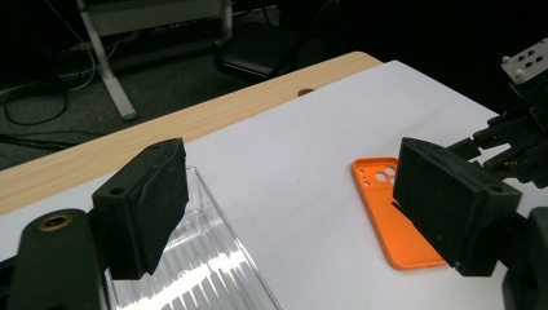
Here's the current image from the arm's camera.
Need to know if the spot at [180, 207] is further from the camera than the spot at [331, 72].

Nope.

Need to know if the spot at [274, 239] is further from the camera than the spot at [322, 145].

Nope.

Need to know if the spot at [348, 246] is further from the camera than the spot at [238, 129].

Nope.

please estimate depth for the spot at [265, 249]
No need to be exact.

30 cm.

What's the straight distance from the spot at [238, 129] over to the spot at [265, 249]? No need to be exact.

20 cm.

